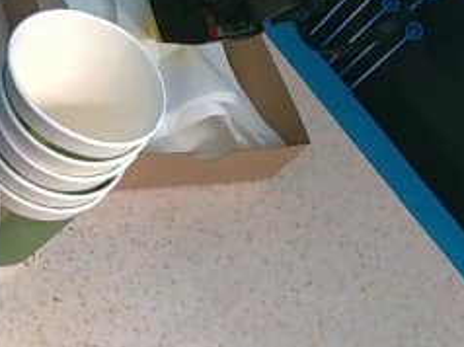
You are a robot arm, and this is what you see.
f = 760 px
Would lifting the top cup straight up in the picture leave it on the left side of the image? Answer: Yes
For a narrow frame that holds only half the photo, left or right, which half should go in so the top cup is included? Answer: Left
